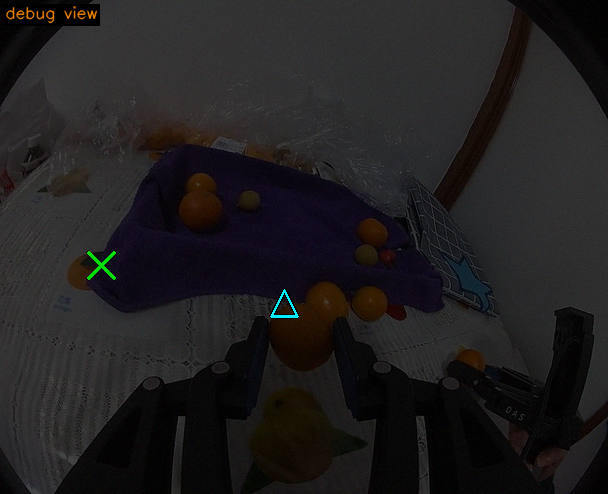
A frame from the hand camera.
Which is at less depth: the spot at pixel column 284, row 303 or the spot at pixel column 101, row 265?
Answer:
spot at pixel column 101, row 265
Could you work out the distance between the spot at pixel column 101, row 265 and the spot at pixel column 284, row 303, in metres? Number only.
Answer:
0.146
